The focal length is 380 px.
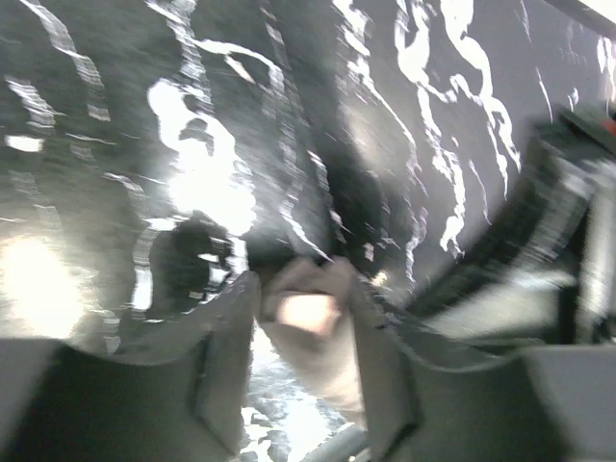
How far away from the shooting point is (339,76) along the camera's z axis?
19.1 cm

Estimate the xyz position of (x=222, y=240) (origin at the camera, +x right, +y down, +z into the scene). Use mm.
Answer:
(-41, 3, 177)

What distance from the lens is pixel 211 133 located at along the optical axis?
6.65 inches

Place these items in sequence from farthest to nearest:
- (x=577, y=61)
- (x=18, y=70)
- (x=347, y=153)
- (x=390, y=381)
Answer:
(x=577, y=61) > (x=347, y=153) > (x=18, y=70) > (x=390, y=381)

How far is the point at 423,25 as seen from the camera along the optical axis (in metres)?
0.209

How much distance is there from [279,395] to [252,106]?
0.147m

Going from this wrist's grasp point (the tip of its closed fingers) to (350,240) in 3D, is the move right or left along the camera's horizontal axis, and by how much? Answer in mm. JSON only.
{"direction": "right", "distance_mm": 24}

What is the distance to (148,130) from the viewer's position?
0.158 meters

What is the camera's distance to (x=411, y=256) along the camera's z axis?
8.81 inches

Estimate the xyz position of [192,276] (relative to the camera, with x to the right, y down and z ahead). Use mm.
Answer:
(-54, 19, 173)

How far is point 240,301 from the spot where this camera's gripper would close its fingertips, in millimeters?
37

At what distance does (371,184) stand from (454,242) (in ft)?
0.239

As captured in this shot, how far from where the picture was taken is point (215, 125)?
16.9cm

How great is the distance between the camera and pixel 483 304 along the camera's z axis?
0.429 ft

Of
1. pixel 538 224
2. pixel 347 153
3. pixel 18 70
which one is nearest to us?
pixel 538 224

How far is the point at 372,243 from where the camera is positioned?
21.1cm

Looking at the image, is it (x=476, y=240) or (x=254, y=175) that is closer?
(x=476, y=240)

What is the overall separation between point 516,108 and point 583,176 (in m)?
0.176

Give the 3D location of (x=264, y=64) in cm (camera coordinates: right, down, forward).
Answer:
(-2.1, -8.0, 17.5)

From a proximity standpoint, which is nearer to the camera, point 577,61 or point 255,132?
point 255,132

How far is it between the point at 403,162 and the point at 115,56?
0.150m

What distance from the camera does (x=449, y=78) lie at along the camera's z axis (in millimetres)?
220

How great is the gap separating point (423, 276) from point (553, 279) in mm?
118

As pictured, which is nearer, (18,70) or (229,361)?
(229,361)

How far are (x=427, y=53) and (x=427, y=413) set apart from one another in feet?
0.671

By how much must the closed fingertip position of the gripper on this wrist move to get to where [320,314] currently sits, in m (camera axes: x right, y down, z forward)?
(0.007, 0.015, 0.013)

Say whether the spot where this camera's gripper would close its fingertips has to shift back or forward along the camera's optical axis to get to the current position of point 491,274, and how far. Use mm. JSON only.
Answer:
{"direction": "back", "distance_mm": 18}
